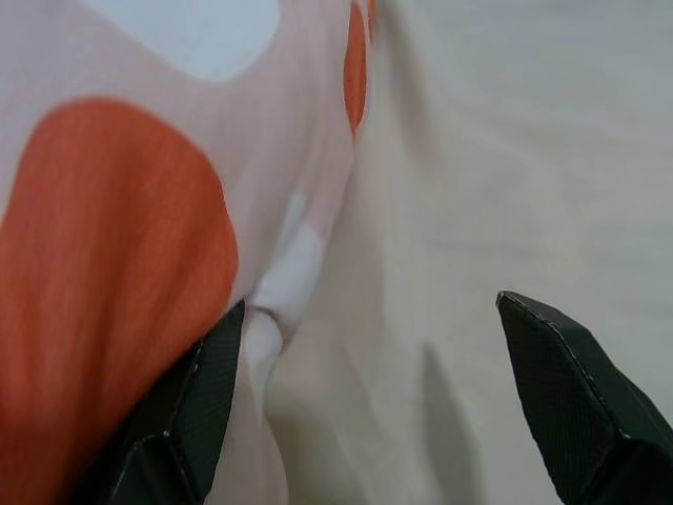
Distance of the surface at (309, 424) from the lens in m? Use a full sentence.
Looking through the camera, the surface at (309, 424) is about 0.144 m away.
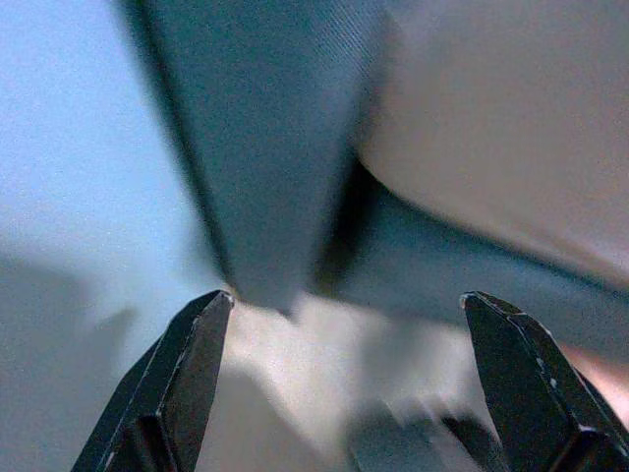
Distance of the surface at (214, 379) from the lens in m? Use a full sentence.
Looking through the camera, the surface at (214, 379) is about 0.100 m away.
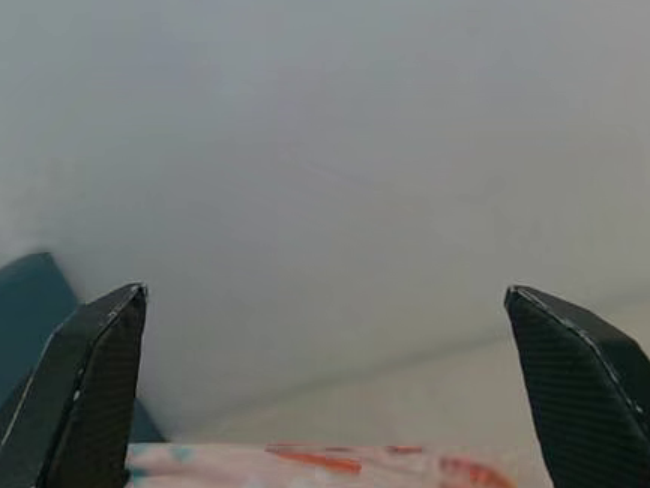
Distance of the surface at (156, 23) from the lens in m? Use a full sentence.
Looking through the camera, the surface at (156, 23) is about 0.805 m away.
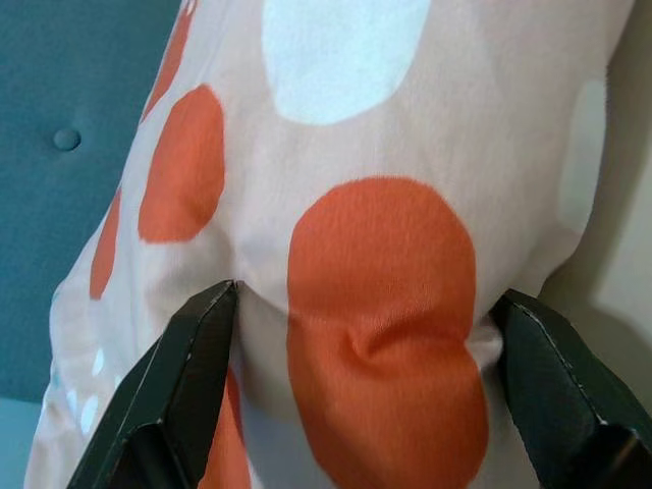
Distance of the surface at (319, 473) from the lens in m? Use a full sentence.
Looking through the camera, the surface at (319, 473) is about 0.088 m away.
